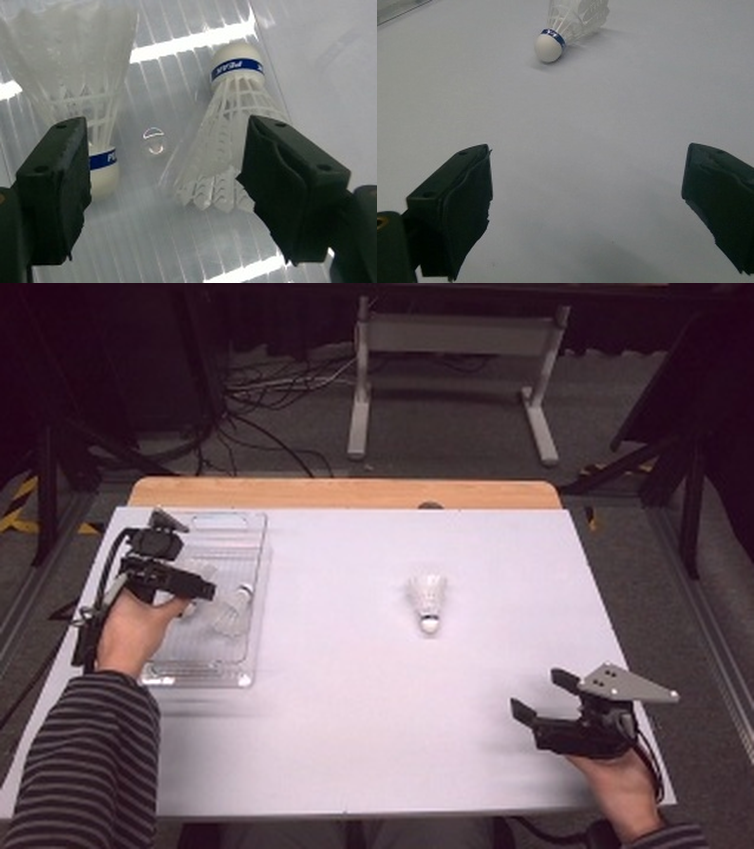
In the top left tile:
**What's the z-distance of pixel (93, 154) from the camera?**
about 12.3 cm

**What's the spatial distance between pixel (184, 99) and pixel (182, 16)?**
about 4.8 cm

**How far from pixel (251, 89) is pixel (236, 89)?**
about 0.7 cm

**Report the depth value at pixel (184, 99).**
about 17.5 cm

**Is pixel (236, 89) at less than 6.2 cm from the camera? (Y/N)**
N

